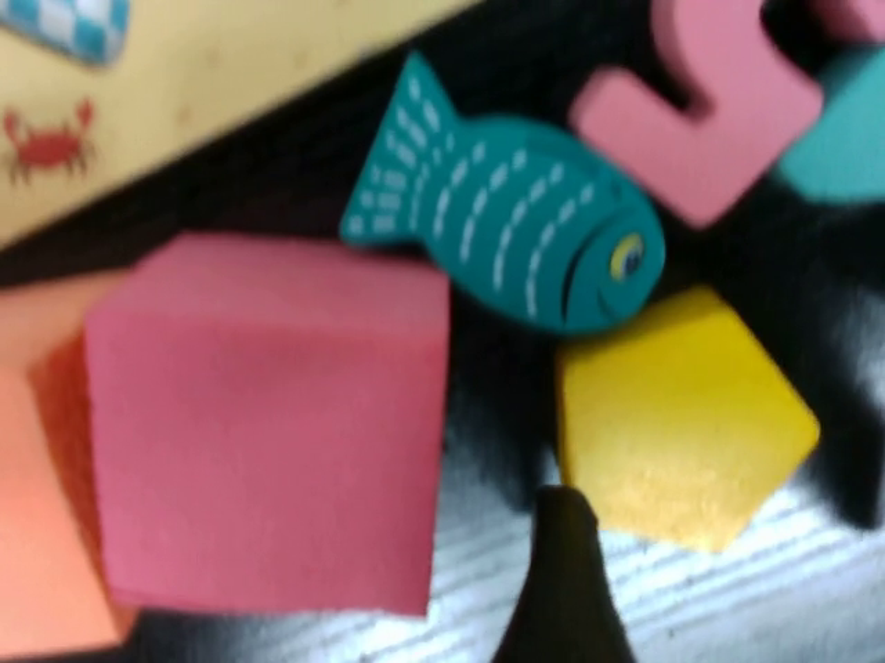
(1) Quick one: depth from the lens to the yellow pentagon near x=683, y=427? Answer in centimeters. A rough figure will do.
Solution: about 12 cm
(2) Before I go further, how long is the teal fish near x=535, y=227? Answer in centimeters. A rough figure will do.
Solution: about 4 cm
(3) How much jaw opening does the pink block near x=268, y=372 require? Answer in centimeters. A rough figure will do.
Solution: about 4 cm
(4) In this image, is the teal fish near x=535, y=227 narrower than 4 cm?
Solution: yes
